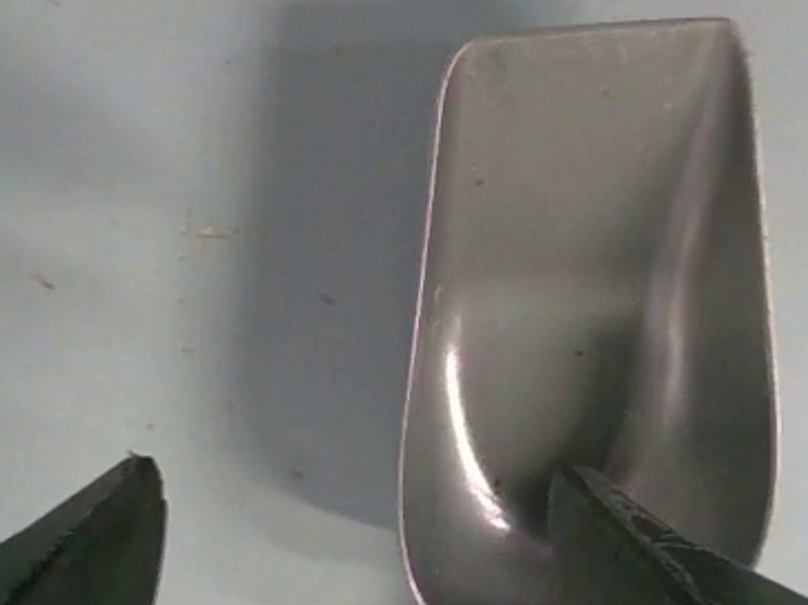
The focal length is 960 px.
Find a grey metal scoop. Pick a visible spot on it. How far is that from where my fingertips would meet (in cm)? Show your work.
Where the fingertips would meet: pixel (347, 485), depth: about 14.9 cm
Grey metal scoop: pixel (588, 363), depth: about 22.6 cm
Ahead = object depth - fingertip depth = 22.6 - 14.9 = 7.7 cm
Right of the fingertips: about 5.6 cm
Down from the fingertips: about -2.0 cm
Straight-line distance = sqrt(ahead^2 + right^2 + down^2) = sqrt(7.7^2 + 5.6^2 + (-2.0)^2) = 9.7 cm
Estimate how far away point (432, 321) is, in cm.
21.8
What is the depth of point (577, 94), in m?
0.18
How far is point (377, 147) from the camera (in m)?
0.20
